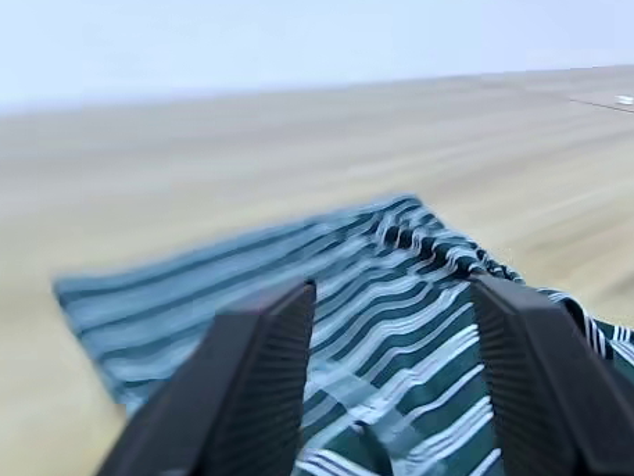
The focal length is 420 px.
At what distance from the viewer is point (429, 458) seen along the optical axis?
0.17 m

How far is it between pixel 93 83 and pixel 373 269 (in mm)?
513

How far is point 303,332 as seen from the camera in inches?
3.52

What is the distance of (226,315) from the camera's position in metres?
0.08

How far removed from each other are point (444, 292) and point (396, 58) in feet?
2.12

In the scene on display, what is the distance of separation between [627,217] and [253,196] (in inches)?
13.94

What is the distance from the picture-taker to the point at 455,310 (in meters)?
0.24

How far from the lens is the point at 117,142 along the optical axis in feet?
1.72

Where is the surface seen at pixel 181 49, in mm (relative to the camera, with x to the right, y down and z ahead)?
(-186, -260, 630)

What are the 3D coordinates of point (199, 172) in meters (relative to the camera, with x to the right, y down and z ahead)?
(-0.120, -0.066, 0.455)

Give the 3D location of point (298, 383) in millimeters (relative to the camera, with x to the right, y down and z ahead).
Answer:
(-4, 30, 86)

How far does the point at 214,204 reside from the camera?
0.39 m

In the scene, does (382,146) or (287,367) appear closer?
(287,367)

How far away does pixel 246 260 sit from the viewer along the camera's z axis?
1.008 feet

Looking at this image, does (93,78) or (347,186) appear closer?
(347,186)

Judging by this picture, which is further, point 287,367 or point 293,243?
point 293,243

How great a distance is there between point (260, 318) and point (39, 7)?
0.64 meters

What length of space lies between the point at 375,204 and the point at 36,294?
25.7 cm

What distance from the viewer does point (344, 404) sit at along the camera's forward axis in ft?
0.63

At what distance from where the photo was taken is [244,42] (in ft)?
2.18

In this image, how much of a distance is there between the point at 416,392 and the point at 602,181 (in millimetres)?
399

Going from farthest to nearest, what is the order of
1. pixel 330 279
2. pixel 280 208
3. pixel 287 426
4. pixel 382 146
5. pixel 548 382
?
pixel 382 146 > pixel 280 208 > pixel 330 279 > pixel 287 426 > pixel 548 382

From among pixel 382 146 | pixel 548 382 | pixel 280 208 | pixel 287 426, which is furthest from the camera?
pixel 382 146
